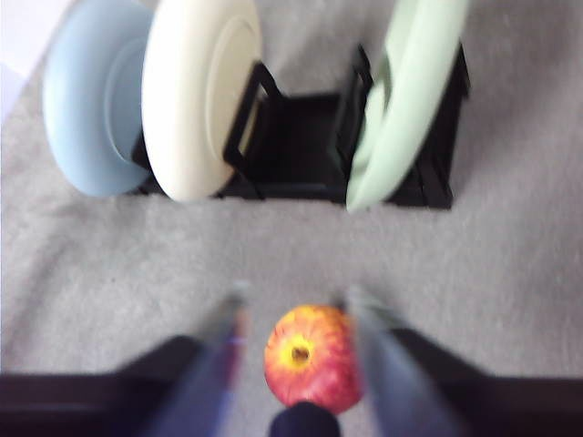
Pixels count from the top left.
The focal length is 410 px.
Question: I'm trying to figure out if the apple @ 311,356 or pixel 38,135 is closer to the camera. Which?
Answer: the apple @ 311,356

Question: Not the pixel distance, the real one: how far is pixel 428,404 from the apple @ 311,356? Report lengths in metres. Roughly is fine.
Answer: roughly 0.19 metres

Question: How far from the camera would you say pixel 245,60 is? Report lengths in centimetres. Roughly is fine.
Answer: roughly 36 centimetres

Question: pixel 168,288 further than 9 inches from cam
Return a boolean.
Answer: true

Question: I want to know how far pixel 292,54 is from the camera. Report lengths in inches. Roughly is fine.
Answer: roughly 19 inches

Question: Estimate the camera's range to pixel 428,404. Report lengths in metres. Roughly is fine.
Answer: roughly 0.08 metres

